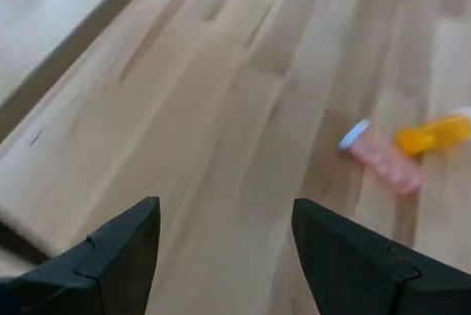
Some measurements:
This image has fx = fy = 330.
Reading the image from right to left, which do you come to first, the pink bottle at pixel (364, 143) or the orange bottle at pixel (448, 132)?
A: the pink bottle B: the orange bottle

B: the orange bottle

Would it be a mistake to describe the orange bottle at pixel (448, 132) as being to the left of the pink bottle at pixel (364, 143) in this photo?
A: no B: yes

B: yes

